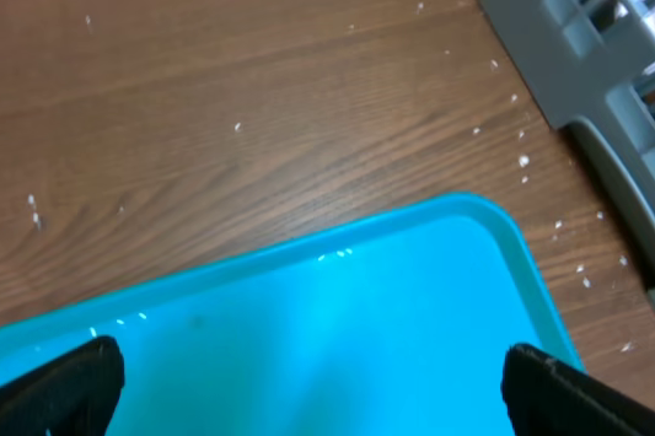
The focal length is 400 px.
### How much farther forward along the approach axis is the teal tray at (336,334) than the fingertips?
0.150 m

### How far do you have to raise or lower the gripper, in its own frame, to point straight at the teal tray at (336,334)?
down by 0.129 m

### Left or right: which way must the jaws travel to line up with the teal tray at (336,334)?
right

